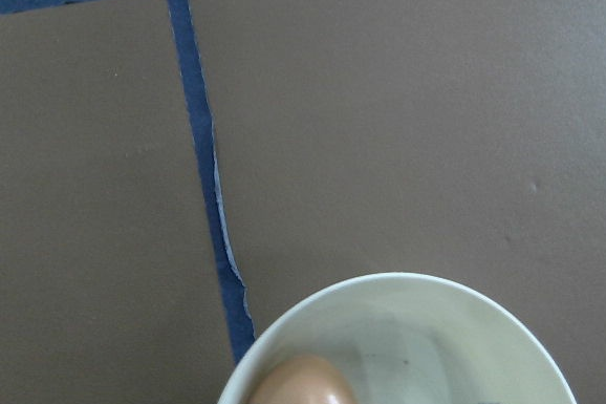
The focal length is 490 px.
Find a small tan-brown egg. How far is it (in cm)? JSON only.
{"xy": [302, 385], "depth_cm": 16.5}
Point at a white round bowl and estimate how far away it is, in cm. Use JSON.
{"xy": [398, 299], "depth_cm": 18.3}
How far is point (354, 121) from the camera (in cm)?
22.5
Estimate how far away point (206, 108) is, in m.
0.219
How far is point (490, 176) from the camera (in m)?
0.225
